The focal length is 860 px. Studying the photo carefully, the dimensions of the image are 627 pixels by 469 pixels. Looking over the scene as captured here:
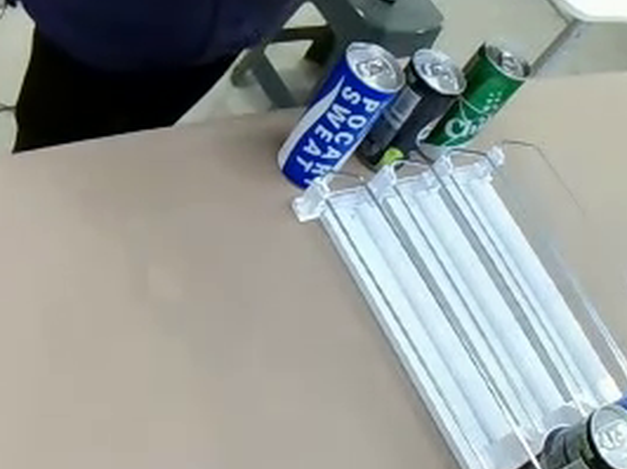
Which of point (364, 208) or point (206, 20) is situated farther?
point (206, 20)

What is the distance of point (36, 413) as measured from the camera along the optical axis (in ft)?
1.707

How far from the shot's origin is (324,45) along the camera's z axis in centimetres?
203.7

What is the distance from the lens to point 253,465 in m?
0.567

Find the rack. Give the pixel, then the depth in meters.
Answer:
(491, 328), 0.733 meters

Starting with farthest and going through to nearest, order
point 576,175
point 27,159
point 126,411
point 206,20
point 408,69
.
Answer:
1. point 576,175
2. point 206,20
3. point 408,69
4. point 27,159
5. point 126,411

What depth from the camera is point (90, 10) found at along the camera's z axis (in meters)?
0.787

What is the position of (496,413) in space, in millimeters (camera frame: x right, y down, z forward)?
(151, 146, 681)

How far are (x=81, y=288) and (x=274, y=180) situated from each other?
206 mm

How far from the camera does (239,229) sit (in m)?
0.676

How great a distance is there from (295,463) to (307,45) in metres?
1.655

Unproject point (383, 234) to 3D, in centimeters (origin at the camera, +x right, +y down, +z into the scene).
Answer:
(6.0, -0.1, 73.4)

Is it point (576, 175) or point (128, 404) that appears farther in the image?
point (576, 175)

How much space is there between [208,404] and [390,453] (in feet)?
0.475

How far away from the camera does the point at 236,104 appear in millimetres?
2115

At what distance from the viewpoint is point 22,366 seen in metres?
0.533

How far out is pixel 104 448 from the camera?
528mm

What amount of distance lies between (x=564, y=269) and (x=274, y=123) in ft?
1.050
